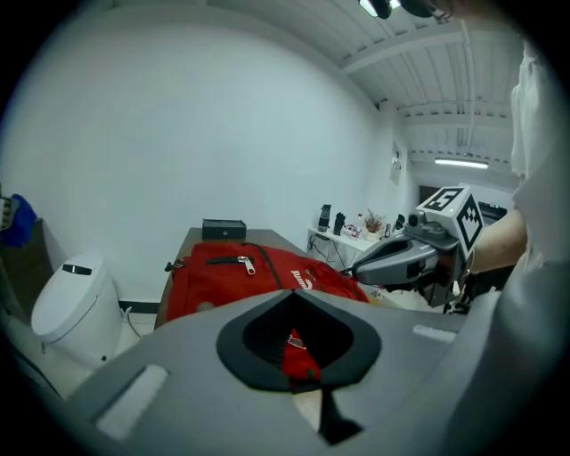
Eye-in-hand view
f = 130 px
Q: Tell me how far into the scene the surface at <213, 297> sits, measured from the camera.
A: Roughly 16.6 centimeters from the viewpoint.
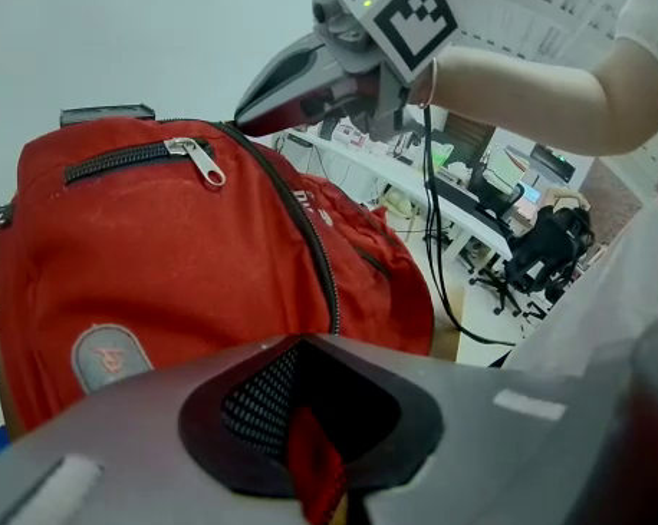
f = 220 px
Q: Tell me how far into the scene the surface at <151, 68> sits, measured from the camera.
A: Roughly 35.4 centimeters from the viewpoint.
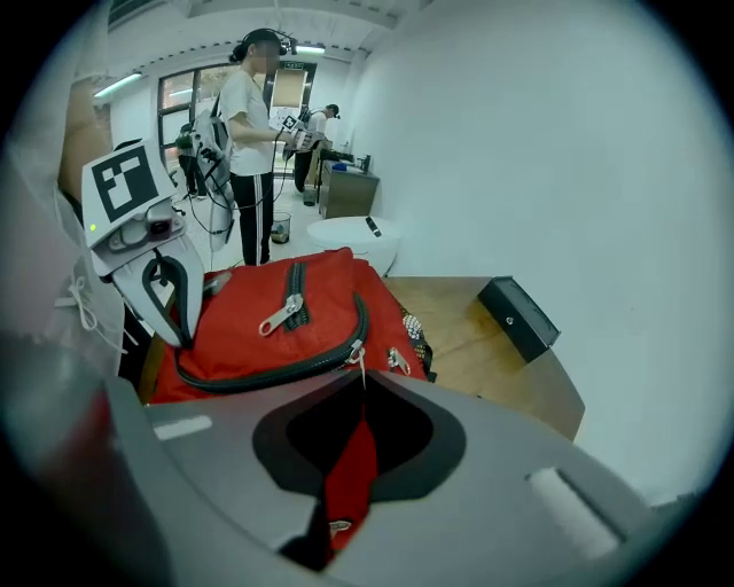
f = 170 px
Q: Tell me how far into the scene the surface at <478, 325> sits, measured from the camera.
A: Roughly 39.3 centimeters from the viewpoint.
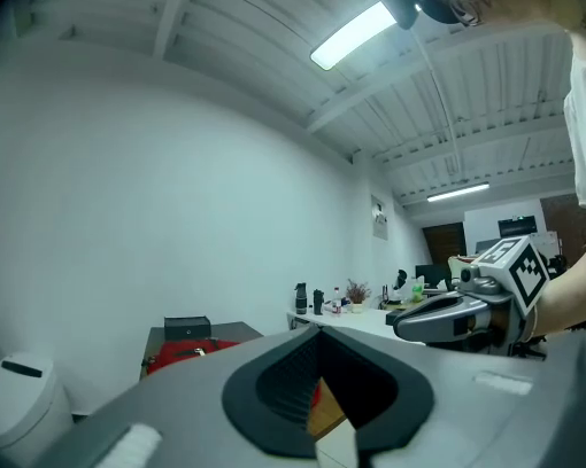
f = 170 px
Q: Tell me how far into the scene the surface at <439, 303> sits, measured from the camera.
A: Roughly 16.6 centimeters from the viewpoint.
